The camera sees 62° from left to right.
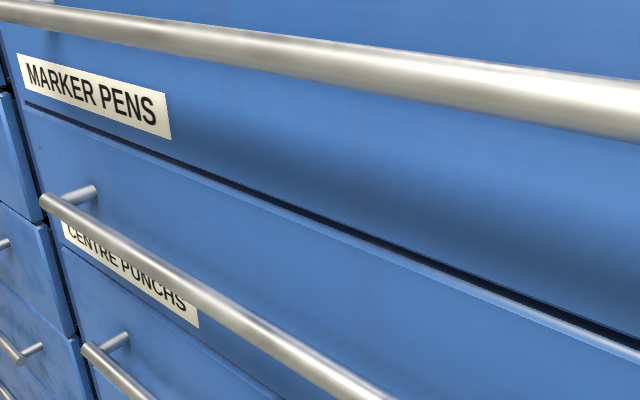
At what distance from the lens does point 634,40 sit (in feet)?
0.462

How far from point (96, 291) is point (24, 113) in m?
0.168

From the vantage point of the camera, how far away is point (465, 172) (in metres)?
0.188

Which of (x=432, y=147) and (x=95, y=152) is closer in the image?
(x=432, y=147)

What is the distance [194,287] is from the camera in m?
0.284

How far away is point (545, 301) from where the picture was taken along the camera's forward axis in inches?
7.29

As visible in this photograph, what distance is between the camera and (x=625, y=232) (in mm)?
159

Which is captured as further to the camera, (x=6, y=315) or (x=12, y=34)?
(x=6, y=315)

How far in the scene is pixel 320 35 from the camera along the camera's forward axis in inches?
8.27

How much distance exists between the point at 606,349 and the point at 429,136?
0.307ft

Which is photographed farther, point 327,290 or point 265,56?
point 327,290

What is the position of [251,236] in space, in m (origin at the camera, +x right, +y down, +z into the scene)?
(-0.038, 0.020, 0.290)

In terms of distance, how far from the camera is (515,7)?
15.8cm

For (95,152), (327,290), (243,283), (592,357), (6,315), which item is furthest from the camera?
(6,315)

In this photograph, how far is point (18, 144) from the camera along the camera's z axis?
20.02 inches

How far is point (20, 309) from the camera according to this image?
707 mm

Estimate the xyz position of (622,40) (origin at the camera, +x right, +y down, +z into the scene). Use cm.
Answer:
(8.2, -4.3, 14.3)

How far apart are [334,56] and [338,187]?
3.13 inches

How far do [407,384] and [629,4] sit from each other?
0.592 ft

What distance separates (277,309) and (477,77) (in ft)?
0.651

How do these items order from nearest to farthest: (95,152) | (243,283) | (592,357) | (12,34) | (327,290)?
(592,357) < (327,290) < (243,283) < (95,152) < (12,34)

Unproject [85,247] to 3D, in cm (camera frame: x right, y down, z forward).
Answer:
(-20.6, 4.2, 46.3)

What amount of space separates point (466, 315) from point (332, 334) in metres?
0.084
